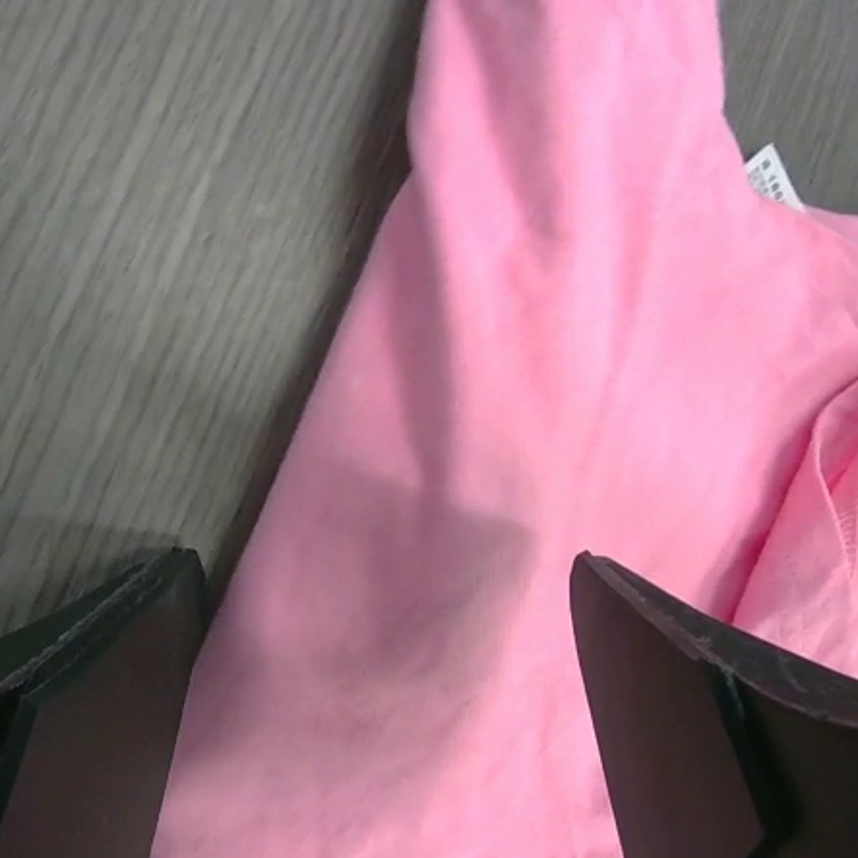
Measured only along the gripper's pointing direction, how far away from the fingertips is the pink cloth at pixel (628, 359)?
0.054 m ahead.
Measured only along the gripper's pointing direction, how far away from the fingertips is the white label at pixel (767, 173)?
0.128 m ahead.
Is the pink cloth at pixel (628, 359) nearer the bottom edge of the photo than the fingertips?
No.
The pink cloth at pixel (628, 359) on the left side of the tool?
no
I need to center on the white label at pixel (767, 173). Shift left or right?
Hmm, right.
